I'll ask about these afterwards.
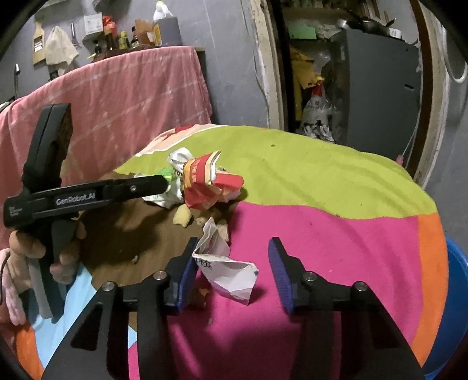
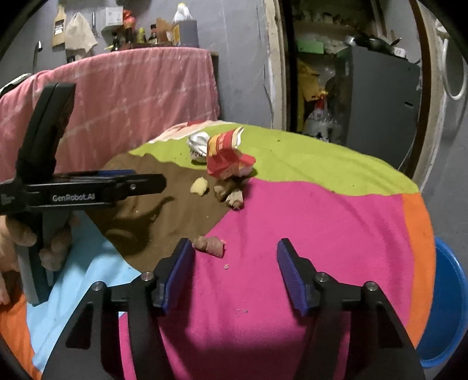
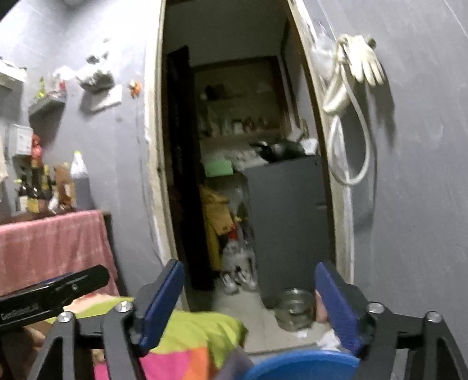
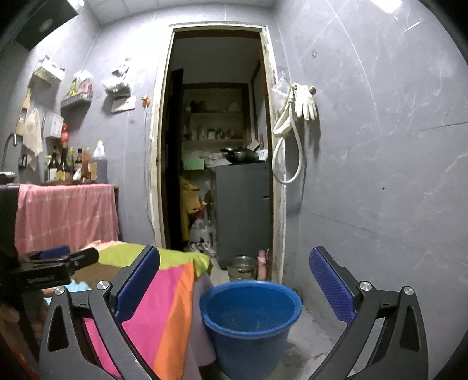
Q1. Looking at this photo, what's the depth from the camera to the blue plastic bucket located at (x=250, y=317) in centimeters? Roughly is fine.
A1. Roughly 52 cm from the viewpoint.

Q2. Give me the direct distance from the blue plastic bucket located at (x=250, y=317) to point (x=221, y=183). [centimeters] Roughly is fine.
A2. Estimated: 98 cm.

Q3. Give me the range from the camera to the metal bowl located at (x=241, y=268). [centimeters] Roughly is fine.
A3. Estimated at 122 cm.

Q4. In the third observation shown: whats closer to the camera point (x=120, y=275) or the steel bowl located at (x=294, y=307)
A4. Should be point (x=120, y=275).

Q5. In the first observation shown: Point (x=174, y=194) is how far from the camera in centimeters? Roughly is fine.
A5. Its depth is about 18 cm.

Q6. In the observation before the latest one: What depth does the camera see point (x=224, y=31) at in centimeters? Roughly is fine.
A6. 155 cm, roughly.

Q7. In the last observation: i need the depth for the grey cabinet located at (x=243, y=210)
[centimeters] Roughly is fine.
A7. I'd say 138 cm.

